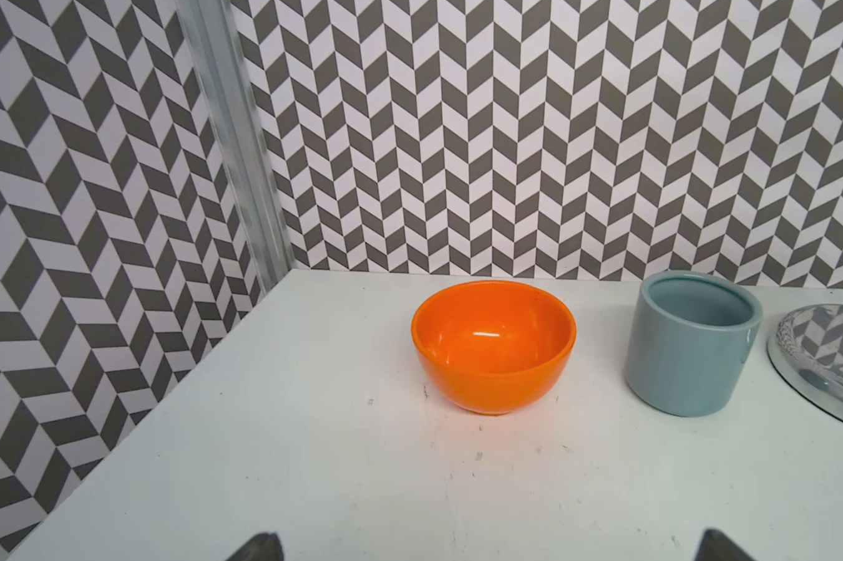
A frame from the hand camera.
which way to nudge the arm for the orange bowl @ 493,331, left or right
Right.
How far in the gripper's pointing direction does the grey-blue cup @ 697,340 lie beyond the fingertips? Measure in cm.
About 17.1 cm.
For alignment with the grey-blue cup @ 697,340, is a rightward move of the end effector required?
Yep.
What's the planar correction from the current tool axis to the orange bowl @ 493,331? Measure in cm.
3.5 cm right / 11.2 cm down.
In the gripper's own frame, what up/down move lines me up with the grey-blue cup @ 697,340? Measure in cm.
6.0 cm down.
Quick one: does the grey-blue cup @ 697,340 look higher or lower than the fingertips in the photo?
Higher.
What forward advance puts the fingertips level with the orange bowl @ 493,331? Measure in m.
About 0.265 m.
